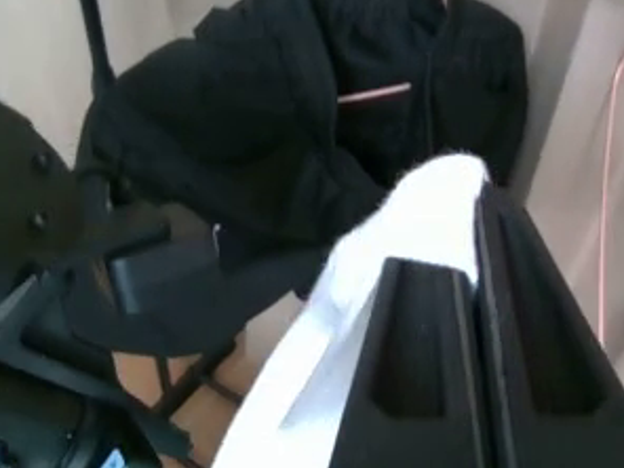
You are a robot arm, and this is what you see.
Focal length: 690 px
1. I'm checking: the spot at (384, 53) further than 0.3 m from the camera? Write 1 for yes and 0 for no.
1
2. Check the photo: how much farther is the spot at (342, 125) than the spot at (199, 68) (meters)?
Roughly 0.103 m.
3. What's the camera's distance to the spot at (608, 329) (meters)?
Looks like 0.885 m.
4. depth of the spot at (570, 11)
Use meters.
0.650 m, roughly.
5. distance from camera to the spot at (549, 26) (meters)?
Its depth is about 0.688 m.
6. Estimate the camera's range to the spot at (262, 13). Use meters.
0.555 m.
